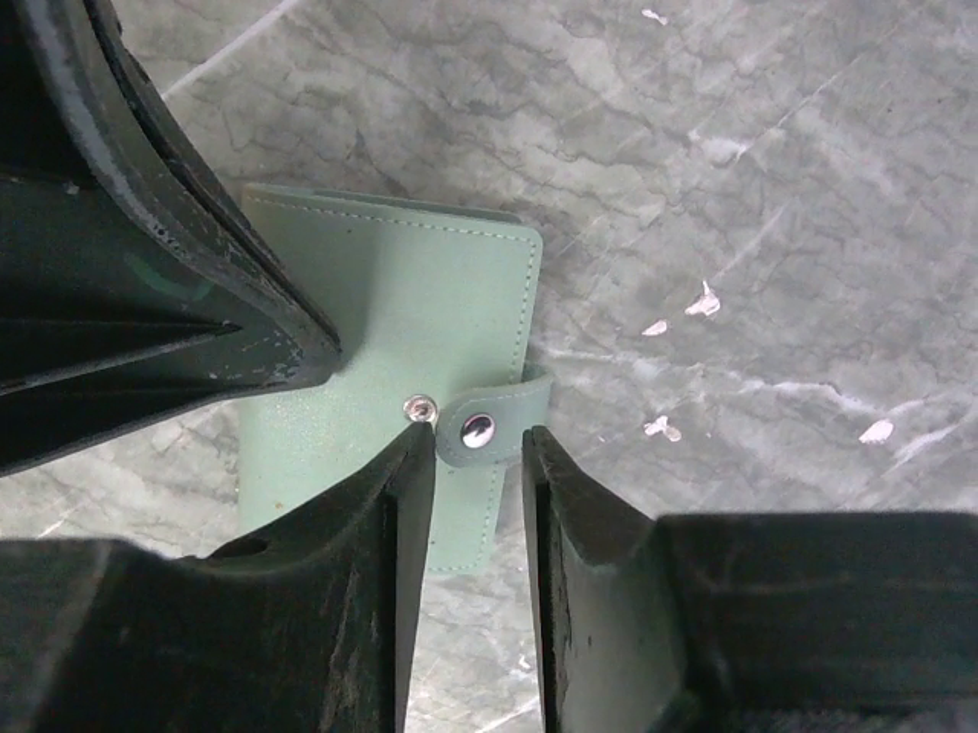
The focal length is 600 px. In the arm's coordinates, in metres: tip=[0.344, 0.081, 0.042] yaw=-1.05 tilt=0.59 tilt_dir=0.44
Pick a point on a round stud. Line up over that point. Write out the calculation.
Round stud: pixel (480, 426)
Spot straight below the gripper: (486, 414)
Offset right in the image ≈ -0.002 m
Offset up in the image ≈ -0.004 m
Image right, in the arm's axes = (cos(yaw), sin(yaw)) = (cos(-1.05), sin(-1.05)) = (0.498, -0.867)
Image up, in the arm's axes = (-sin(yaw), cos(yaw)) = (0.867, 0.498)
Move = offset right × image right + offset up × image up = -0.002 × (0.498, -0.867) + (-0.004) × (0.867, 0.498) = (-0.004, 0.000) m
Target = tip + move = (0.344, 0.081) + (-0.004, 0.000) = (0.340, 0.081) m
Length of the move = √((-0.004)² + 0.000²) = 0.004 m
Lined up to begin with (within 0.02 m)? 0.004 < 0.02, so yes
